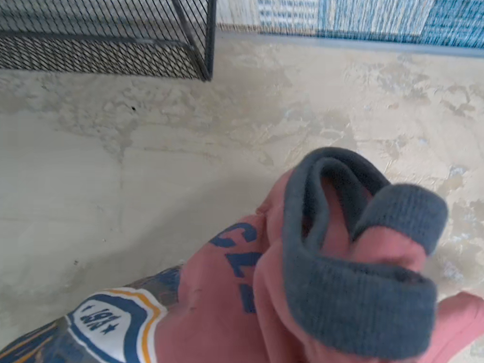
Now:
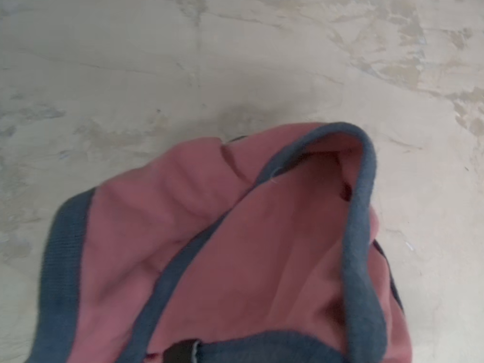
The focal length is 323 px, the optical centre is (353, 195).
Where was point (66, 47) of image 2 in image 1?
out of view
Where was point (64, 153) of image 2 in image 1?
out of view
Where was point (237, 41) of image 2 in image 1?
[162, 175]
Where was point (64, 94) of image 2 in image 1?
out of view
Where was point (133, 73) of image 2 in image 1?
[49, 222]
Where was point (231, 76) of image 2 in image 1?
[154, 215]
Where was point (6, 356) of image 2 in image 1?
out of view
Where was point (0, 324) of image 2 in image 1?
out of view
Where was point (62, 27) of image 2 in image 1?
out of view
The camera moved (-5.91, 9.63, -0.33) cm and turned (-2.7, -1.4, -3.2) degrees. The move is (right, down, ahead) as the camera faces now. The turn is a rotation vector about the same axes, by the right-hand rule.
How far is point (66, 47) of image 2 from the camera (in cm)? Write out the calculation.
Same point in image 1: out of view, so can't triangulate
Depth by eye ≈ 28.4 cm
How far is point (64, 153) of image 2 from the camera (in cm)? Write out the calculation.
Same point in image 1: out of view, so can't triangulate
Depth by eye ≈ 26.4 cm
